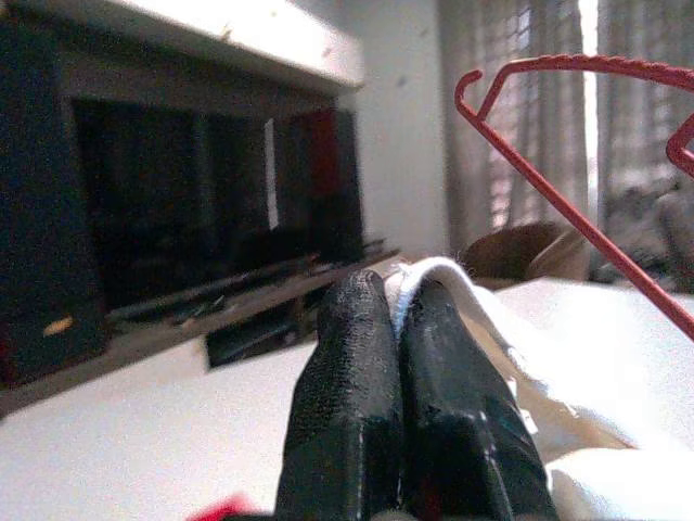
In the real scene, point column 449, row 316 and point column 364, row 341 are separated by 1.7 cm, point to point.
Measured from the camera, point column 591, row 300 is 89.2 cm away.
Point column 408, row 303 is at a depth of 7.9 cm.
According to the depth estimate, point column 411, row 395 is 6.4 cm from the camera.
